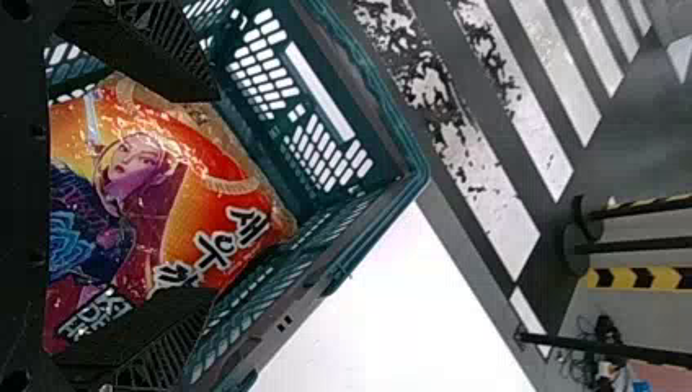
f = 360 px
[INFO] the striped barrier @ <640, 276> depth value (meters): 1.99
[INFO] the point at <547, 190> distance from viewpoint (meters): 2.20
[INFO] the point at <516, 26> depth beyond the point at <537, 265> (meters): 0.41
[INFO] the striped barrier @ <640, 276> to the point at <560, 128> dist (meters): 1.06
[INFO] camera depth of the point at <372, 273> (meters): 0.41
